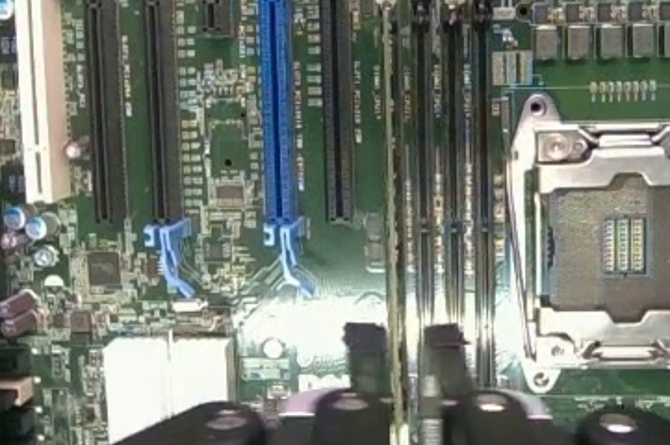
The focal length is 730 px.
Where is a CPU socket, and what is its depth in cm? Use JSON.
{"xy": [624, 208], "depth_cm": 24.5}
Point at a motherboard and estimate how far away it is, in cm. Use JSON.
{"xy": [554, 95], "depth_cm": 24.7}
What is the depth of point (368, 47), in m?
0.250
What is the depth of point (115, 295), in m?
0.265
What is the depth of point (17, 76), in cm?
25.9
